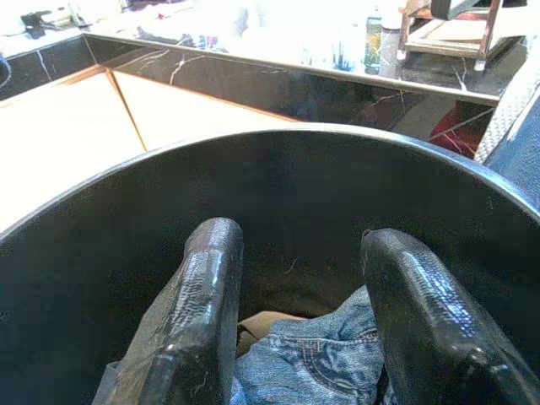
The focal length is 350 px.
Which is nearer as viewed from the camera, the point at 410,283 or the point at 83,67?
the point at 410,283

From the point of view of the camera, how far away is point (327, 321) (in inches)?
9.79

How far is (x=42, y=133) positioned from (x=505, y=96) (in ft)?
3.828

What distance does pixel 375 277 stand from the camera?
3.54 inches

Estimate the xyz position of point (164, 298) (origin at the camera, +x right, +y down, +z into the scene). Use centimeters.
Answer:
(-2.1, 1.8, 6.5)

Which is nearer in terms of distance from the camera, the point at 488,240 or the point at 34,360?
the point at 488,240

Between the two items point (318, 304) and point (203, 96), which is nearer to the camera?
point (318, 304)

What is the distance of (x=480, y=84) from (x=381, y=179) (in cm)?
26.4

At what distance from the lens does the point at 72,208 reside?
0.206 m

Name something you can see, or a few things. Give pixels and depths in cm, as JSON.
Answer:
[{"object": "jeans", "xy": [321, 363], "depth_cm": 23.5}]

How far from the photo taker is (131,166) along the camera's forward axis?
0.212 m

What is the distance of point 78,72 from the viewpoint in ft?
3.423

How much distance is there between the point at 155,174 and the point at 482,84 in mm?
371

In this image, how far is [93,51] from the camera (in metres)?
1.051

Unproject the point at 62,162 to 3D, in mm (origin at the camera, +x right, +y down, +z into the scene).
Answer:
(-688, -130, 1110)

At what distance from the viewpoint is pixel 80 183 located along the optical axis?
0.205 meters

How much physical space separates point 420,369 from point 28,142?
4.050ft

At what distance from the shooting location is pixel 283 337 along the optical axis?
0.823 feet
